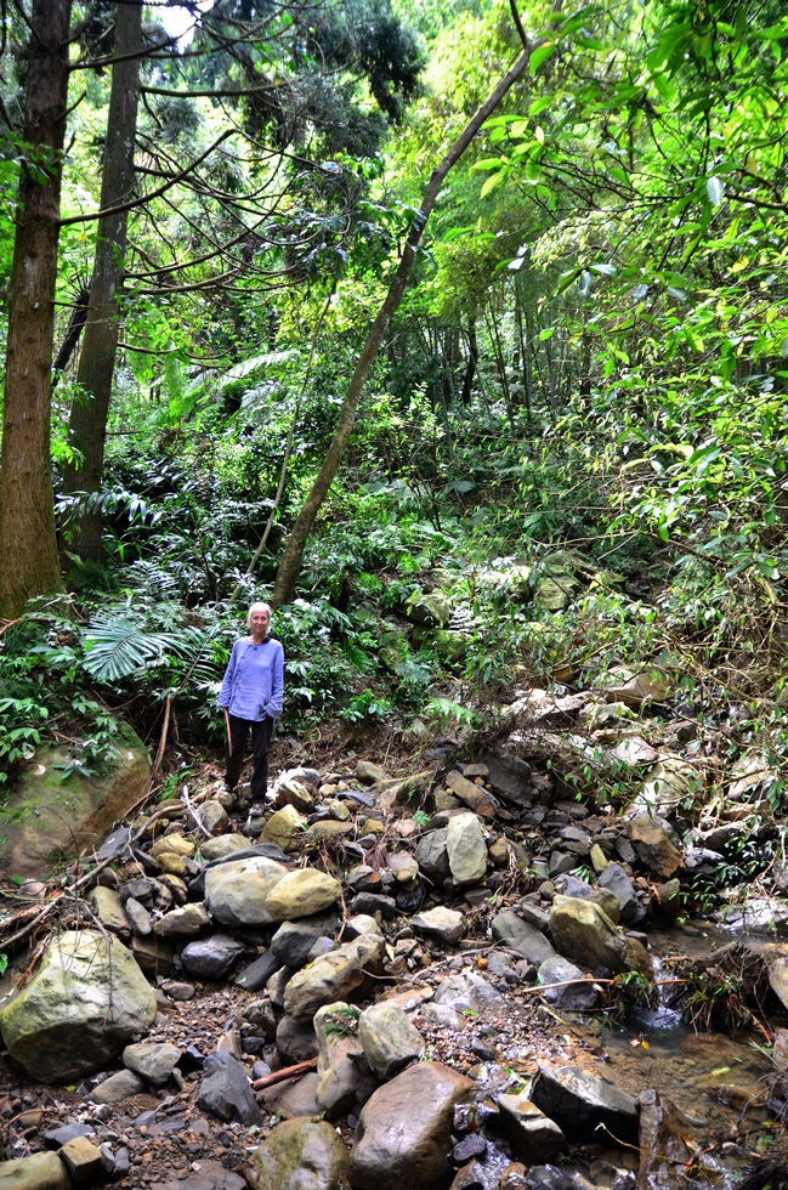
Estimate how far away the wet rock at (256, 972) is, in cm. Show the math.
Endpoints: (235, 984), (271, 950)
Real size ≈ 30.6 cm
Size in the image = √((271 − 235)² + (984 − 950)²) = 50 px
Focal length ≈ 710 px
Distance from the camera = focal length × real size ÷ size in the image = 710 × 30.6 ÷ 50 = 434.5 cm
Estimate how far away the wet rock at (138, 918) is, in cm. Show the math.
Endpoints: (131, 897), (146, 936)
Real size ≈ 26.3 cm
Size in the image = √((146 − 131)² + (936 − 897)²) = 42 px
Distance from the camera = focal length × real size ÷ size in the image = 710 × 26.3 ÷ 42 = 444.6 cm
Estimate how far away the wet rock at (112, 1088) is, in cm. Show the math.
Endpoints: (88, 1101), (139, 1077)
Real size ≈ 28.5 cm
Size in the image = √((139 − 88)² + (1101 − 1077)²) = 56 px
Distance from the camera = focal length × real size ÷ size in the image = 710 × 28.5 ÷ 56 = 361.3 cm
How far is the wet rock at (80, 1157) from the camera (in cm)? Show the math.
Endpoints: (73, 1138), (92, 1176)
Real size ≈ 18.1 cm
Size in the image = √((92 − 73)² + (1176 − 1138)²) = 42 px
Distance from the camera = focal length × real size ÷ size in the image = 710 × 18.1 ÷ 42 = 306.0 cm
